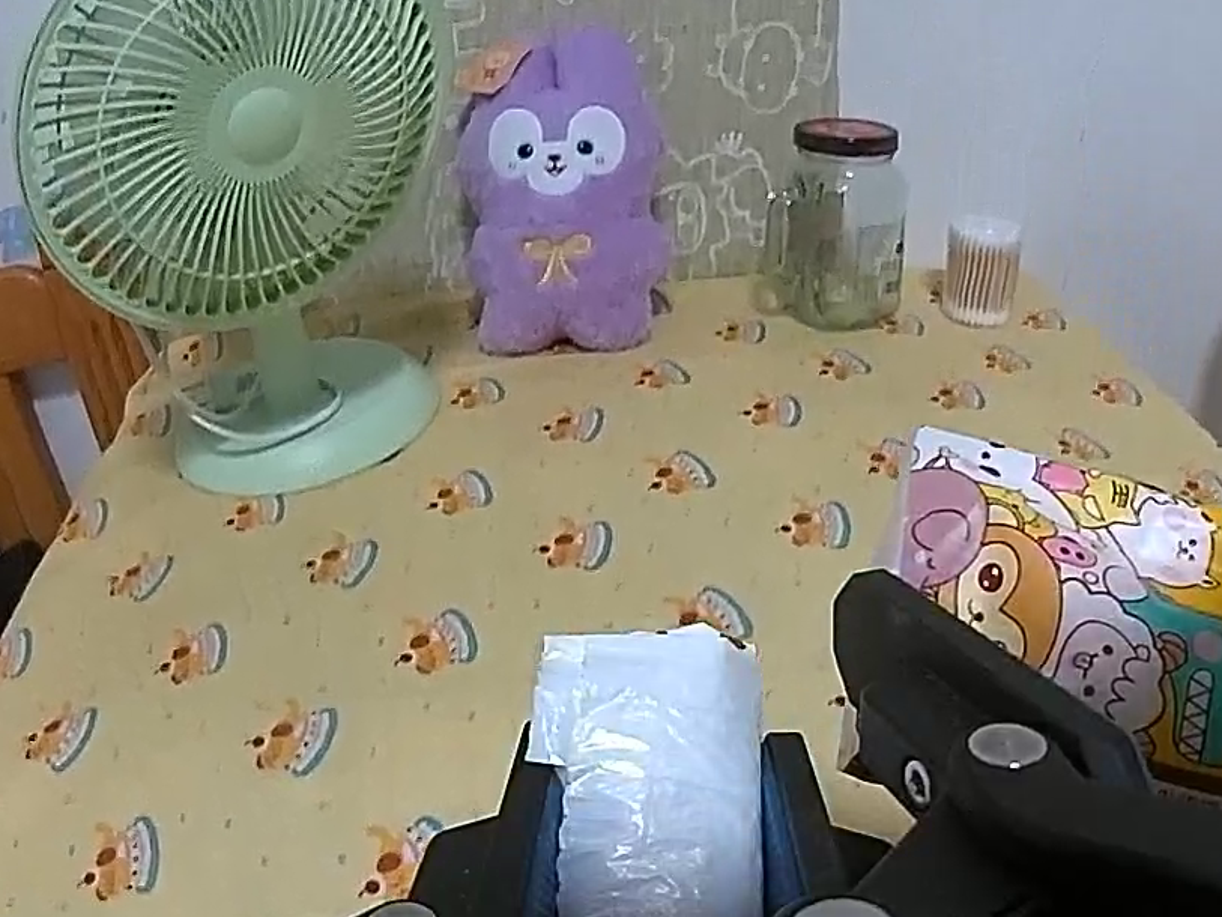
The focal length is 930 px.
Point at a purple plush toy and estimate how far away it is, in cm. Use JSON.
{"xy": [555, 151], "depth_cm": 57.4}
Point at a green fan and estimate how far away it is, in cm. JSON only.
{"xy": [230, 89], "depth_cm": 34.1}
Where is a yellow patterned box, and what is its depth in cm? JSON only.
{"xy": [1198, 626], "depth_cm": 10.6}
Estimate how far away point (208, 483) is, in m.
0.503
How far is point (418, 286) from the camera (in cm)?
69.8
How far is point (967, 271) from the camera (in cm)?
63.4
